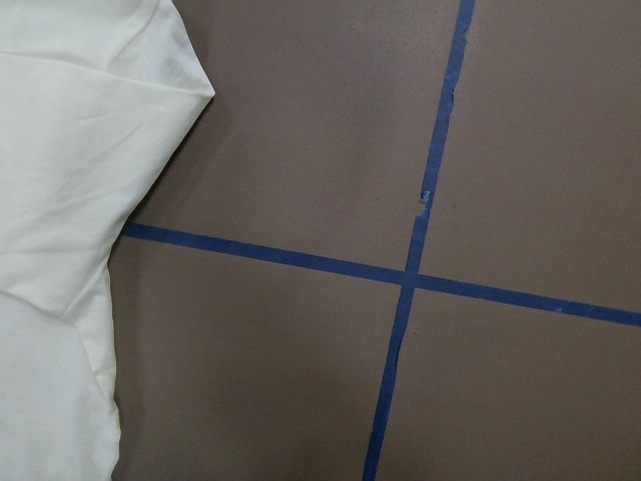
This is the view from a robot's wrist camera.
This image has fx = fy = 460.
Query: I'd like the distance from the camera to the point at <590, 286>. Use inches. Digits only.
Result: 13.2
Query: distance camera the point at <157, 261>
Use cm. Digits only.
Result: 32.2
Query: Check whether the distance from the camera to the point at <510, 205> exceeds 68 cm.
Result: no
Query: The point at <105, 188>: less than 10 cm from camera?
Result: no
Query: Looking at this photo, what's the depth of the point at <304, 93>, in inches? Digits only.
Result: 12.5
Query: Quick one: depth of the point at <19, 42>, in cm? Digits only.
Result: 30.7
